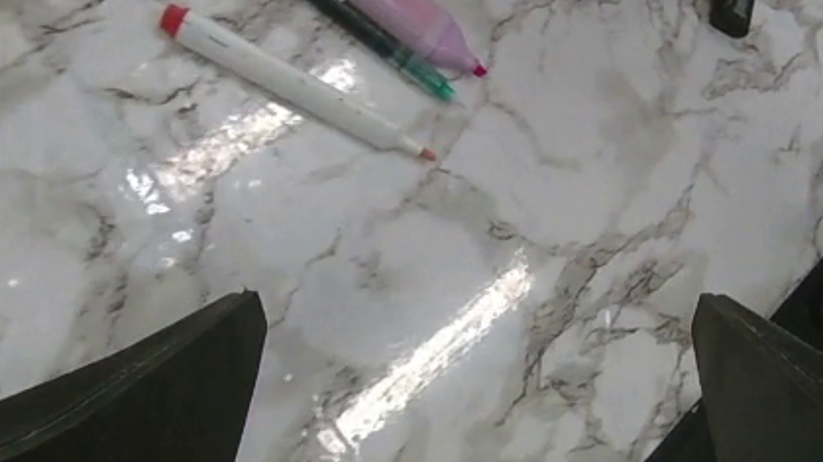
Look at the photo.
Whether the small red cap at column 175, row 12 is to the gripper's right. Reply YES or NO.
NO
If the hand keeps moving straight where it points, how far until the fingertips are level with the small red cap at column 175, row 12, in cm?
Still 14.6cm.
